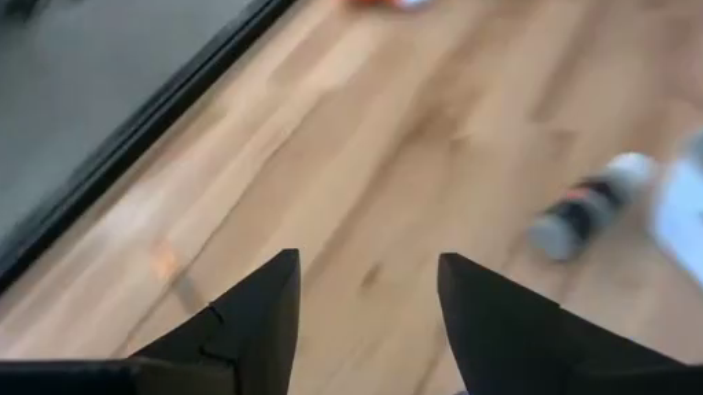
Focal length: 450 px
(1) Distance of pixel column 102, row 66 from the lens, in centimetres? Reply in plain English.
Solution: From the viewpoint of this photo, pixel column 102, row 66 is 192.5 centimetres away.
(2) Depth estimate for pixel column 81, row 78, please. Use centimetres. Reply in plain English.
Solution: From the viewpoint of this photo, pixel column 81, row 78 is 189.8 centimetres away.
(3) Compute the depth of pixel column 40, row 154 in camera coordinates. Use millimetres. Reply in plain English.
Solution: In this image, the depth of pixel column 40, row 154 is roughly 1681 millimetres.
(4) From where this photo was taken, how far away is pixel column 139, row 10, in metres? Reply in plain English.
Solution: Seen from the camera, pixel column 139, row 10 lies at a depth of 2.112 metres.
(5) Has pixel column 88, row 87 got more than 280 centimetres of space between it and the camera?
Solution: No
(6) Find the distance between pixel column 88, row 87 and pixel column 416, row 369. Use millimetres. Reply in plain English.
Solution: Straight-line distance, pixel column 88, row 87 to pixel column 416, row 369: 2048 millimetres.
